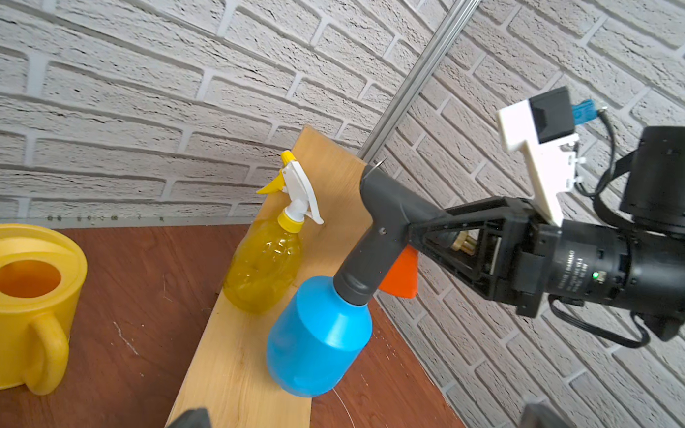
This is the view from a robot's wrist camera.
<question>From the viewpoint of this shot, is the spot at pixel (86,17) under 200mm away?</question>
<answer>No</answer>
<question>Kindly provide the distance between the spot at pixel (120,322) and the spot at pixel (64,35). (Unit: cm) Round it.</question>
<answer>32cm</answer>
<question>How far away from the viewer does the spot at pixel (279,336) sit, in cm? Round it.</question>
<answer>36cm</answer>
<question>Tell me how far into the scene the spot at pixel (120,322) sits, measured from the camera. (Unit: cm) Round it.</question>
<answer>44cm</answer>
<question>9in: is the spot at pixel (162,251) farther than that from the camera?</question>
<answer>Yes</answer>
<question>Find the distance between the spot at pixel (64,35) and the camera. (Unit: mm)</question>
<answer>394mm</answer>
